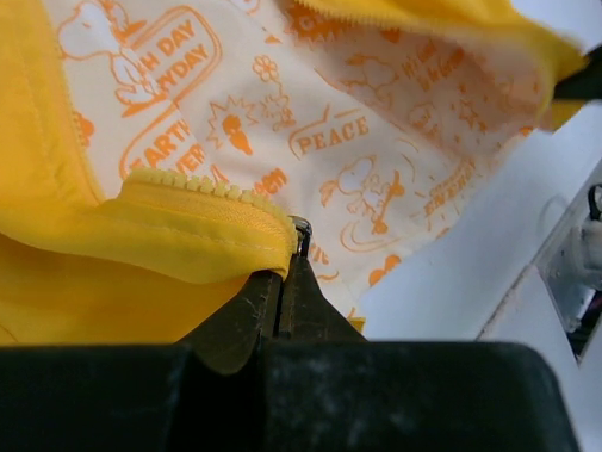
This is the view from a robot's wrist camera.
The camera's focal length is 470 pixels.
zipper teeth position in the image - (197, 187)
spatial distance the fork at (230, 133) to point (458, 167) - fork not visible
